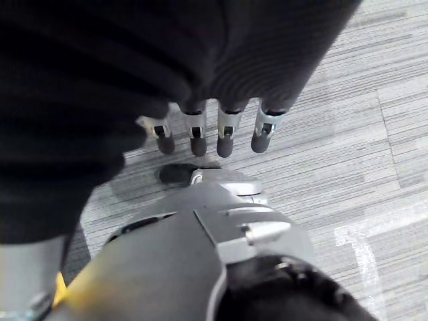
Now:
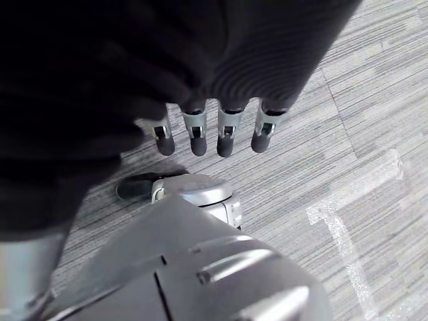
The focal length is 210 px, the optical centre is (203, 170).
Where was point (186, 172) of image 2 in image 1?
[222, 168]
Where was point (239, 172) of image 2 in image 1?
[271, 178]
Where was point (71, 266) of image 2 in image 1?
[107, 231]
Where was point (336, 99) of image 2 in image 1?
[387, 123]
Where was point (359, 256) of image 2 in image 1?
[383, 290]
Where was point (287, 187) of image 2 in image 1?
[318, 203]
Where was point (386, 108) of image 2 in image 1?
out of view
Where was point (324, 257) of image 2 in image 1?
[345, 281]
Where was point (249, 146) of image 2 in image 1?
[286, 155]
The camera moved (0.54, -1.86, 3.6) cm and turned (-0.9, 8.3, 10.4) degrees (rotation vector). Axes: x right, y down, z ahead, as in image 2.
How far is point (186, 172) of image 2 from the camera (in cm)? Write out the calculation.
In image 1: (222, 168)
Lens distortion: small
Without the rotation = (222, 168) rotated by (0.9, -8.3, -10.4) degrees = (191, 164)
Disparity in y = 164 - 172 = -8 px, too small to triangulate
Depth by eye ≈ 55.3 cm
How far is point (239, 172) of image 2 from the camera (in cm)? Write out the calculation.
In image 1: (271, 178)
Lens distortion: small
Without the rotation = (271, 178) rotated by (0.9, -8.3, -10.4) degrees = (239, 165)
Disparity in y = 165 - 172 = -7 px, too small to triangulate
Depth by eye ≈ 57.5 cm
